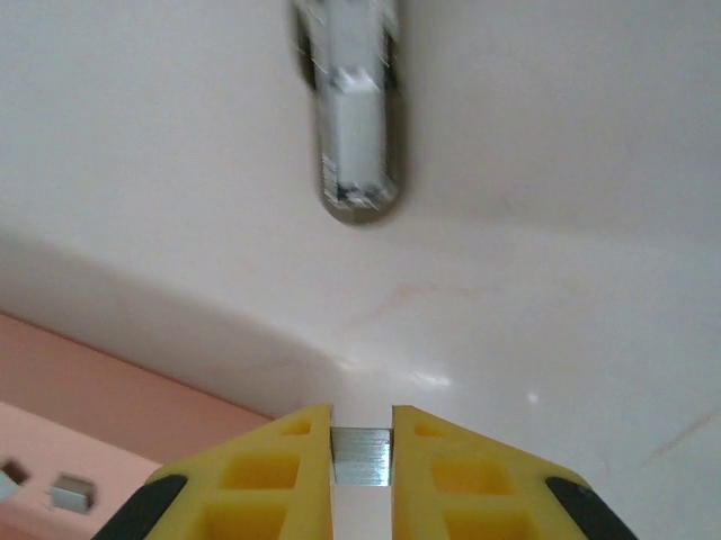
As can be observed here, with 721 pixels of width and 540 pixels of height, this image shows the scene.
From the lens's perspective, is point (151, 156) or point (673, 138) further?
point (151, 156)

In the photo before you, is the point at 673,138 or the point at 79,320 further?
the point at 79,320

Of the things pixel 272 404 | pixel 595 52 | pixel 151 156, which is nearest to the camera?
pixel 595 52

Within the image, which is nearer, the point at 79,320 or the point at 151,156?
the point at 151,156

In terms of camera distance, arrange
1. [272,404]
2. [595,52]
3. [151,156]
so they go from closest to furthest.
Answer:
1. [595,52]
2. [151,156]
3. [272,404]

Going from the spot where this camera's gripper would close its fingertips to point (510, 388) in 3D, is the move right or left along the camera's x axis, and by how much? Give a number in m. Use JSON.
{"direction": "right", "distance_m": 0.051}

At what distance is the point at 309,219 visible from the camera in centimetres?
14.5

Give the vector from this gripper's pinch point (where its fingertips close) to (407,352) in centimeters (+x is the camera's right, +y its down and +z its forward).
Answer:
(1.6, -0.5, 6.0)

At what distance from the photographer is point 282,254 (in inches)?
5.93

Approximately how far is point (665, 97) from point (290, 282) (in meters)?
0.123

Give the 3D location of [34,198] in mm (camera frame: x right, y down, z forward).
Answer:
(-118, -26, 160)

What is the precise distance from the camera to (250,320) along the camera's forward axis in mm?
160

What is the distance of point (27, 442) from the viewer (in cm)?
18.9

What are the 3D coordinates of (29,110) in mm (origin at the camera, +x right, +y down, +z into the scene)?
(-112, -54, 150)

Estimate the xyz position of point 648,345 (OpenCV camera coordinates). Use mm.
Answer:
(92, 24, 140)

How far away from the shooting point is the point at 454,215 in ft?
0.451

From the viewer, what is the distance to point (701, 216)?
4.96 inches

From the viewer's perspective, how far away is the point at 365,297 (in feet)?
0.494

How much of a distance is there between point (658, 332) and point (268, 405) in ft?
0.449

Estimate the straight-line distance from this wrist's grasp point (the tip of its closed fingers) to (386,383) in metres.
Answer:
0.066

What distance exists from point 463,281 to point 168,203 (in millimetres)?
103

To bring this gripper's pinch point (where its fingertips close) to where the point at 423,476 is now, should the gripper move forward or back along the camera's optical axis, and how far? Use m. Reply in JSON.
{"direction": "back", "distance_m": 0.030}

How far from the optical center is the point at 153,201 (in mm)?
152

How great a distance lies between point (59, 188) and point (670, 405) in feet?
0.731

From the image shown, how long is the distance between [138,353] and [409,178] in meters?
0.125

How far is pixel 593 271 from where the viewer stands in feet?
0.445

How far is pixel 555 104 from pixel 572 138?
0.43 inches
